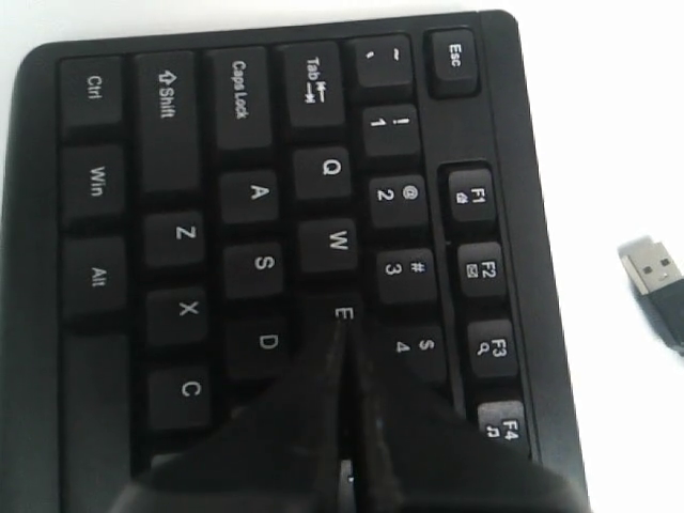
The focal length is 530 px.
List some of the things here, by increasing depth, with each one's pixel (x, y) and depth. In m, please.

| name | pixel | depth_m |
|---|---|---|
| black keyboard | [183, 214] | 0.133 |
| black USB plug | [658, 282] | 0.154 |

